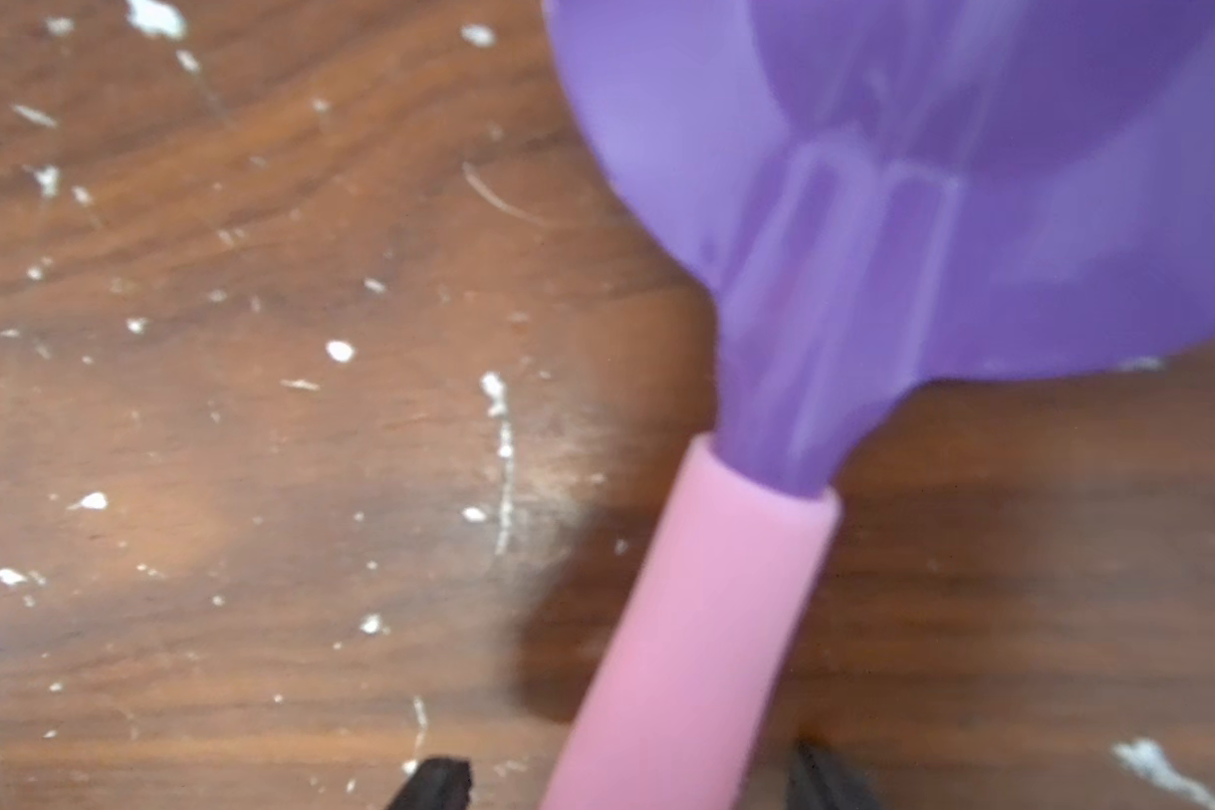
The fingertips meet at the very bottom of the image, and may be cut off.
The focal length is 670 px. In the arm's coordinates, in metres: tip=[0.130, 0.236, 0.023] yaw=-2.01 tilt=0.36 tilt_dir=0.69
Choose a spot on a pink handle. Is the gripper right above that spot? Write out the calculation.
Pink handle: pixel (638, 802)
Spot straight below the gripper: (602, 796)
Gap right in the picture ~ 0.008 m
Gap up in the picture ~ 0.013 m
Picture right, in the arm's axes = (cos(yaw), sin(yaw)) = (cos(-2.01), sin(-2.01)) = (-0.425, -0.905)
Picture up, in the arm's axes = (-sin(yaw), cos(yaw)) = (0.905, -0.425)
Move = gap right * picture right + gap up * picture up = 0.008 * (-0.425, -0.905) + 0.013 * (0.905, -0.425) = (0.008, -0.013) m
Goal = tip + move = (0.130, 0.236) + (0.008, -0.013) = (0.138, 0.223) m
Length of the move = sqrt(0.008**2 + (-0.013)**2) = 0.015 m
Lined up (within 0.02 m)? 0.015 < 0.02, so yes
